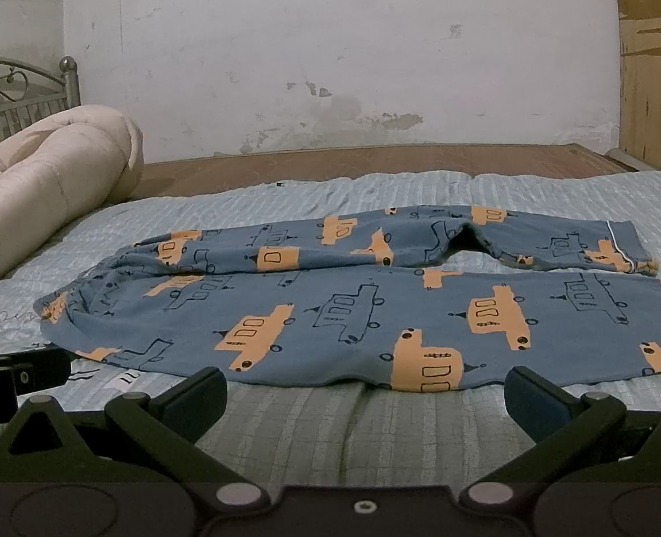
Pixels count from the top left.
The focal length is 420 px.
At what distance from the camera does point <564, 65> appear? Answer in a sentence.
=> The z-distance from the camera to point <564, 65> is 48.4 in.
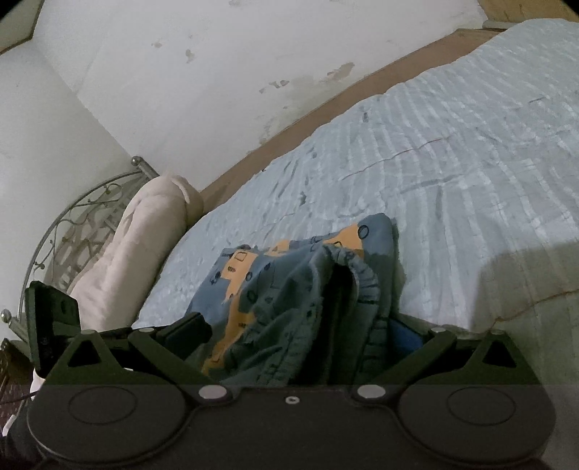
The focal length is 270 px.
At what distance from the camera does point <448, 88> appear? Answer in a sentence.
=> The z-distance from the camera to point <448, 88> is 11.2 in.
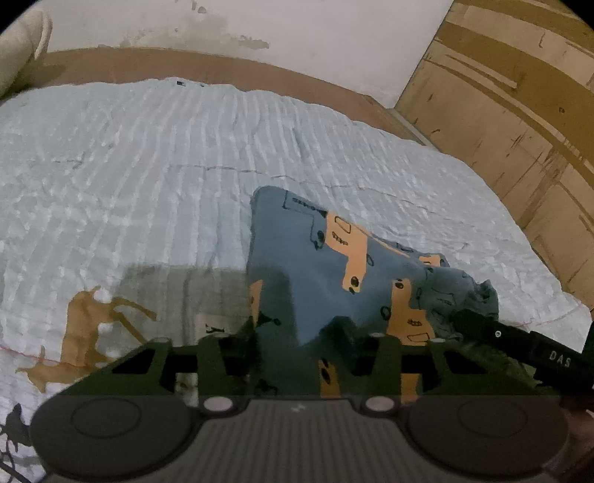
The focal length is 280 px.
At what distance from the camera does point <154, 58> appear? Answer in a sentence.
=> The z-distance from the camera to point <154, 58> is 26.9 in.
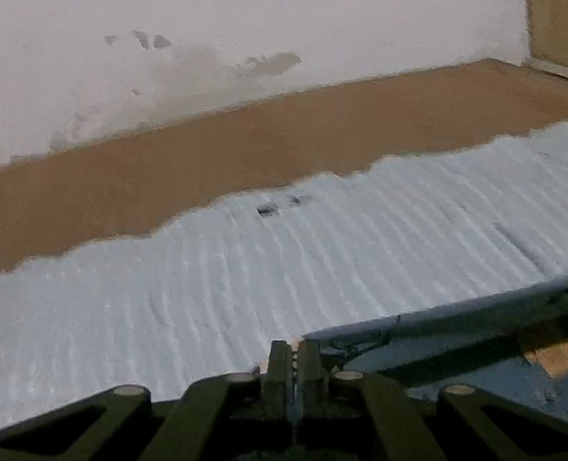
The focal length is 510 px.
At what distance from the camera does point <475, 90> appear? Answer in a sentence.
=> The z-distance from the camera to point <475, 90> is 43.9 in.
